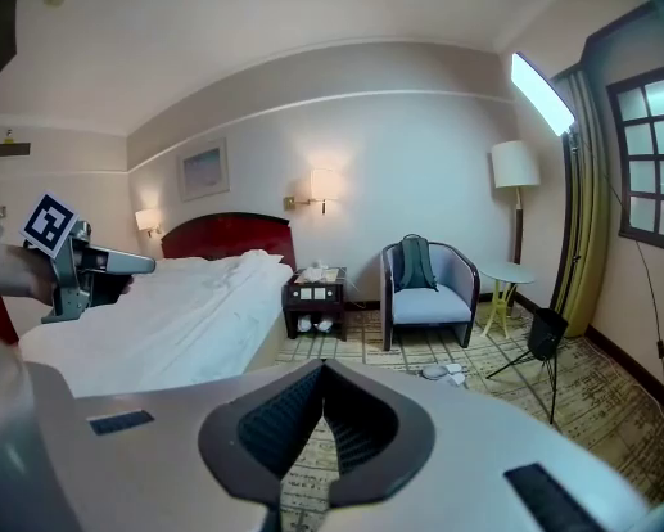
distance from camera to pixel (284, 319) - 169.5 centimeters
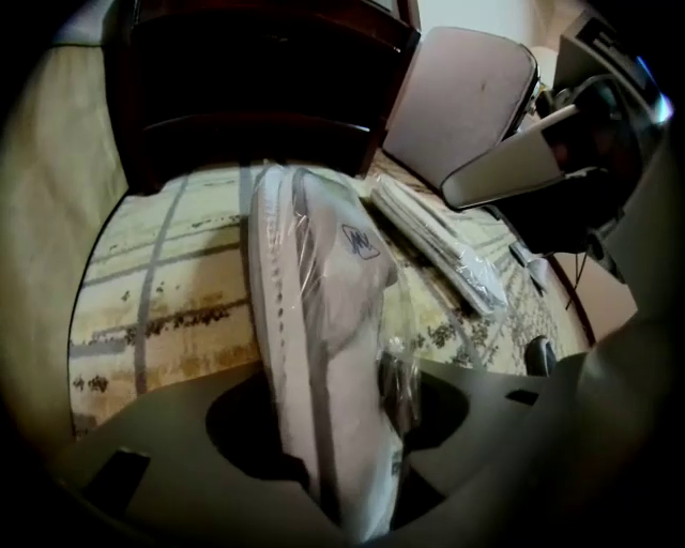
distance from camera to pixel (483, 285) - 19.0 centimeters
